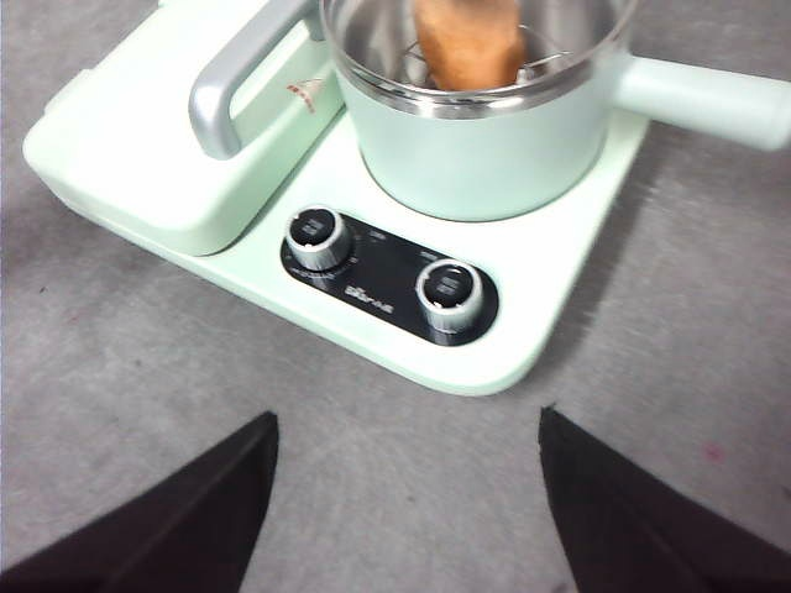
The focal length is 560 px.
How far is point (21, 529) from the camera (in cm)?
32.7
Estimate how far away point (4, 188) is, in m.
0.470
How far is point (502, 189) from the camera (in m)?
0.297
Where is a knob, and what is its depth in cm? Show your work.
Position in the image: (317, 234)
Opposite edges: (304, 210), (332, 266)
Apparent size = √((332 − 304)² + (266 − 210)²) = 63 px
Actual size ≈ 3.5 cm
Depth = focal length × actual size ÷ apparent size = 560 × 3.5 ÷ 63 = 31.1 cm
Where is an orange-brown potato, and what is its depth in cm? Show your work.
Position in the image: (471, 40)
Opposite edges: (420, 45), (523, 45)
Apparent size = 523 − 420 = 103 px
Actual size ≈ 5.5 cm
Depth = focal length × actual size ÷ apparent size = 560 × 5.5 ÷ 103 = 29.9 cm
